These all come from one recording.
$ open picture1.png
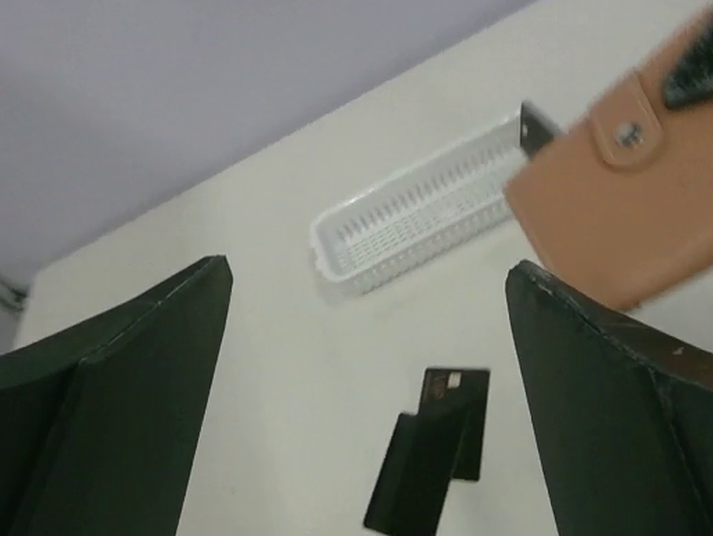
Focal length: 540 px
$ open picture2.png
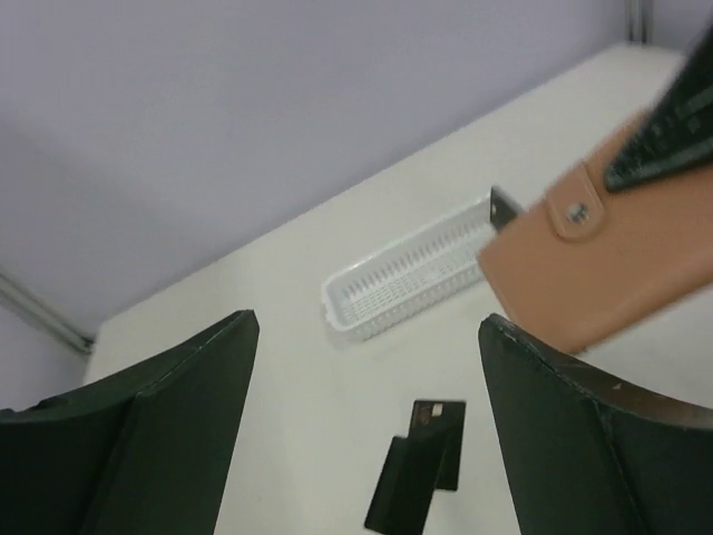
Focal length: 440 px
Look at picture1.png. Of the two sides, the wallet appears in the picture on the right.
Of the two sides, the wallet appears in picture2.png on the right.
